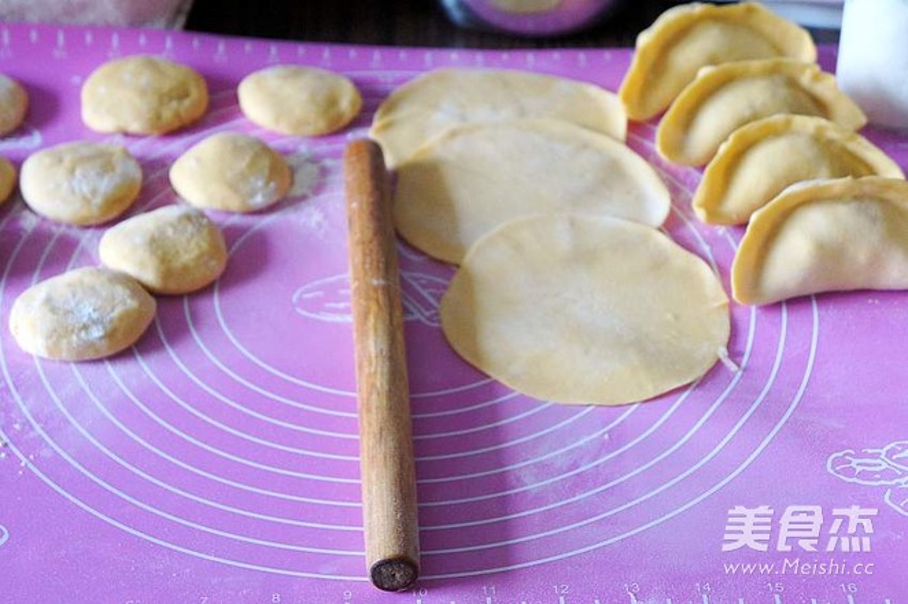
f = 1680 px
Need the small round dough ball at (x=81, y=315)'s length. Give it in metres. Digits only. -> 0.062
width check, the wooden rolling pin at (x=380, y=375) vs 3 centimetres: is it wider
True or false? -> false
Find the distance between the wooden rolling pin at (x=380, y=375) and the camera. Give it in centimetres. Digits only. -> 68.6
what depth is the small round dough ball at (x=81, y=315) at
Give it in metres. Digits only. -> 0.705
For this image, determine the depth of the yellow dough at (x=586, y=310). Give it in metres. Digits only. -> 0.727
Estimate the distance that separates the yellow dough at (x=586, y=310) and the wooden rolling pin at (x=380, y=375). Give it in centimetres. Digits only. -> 10.0
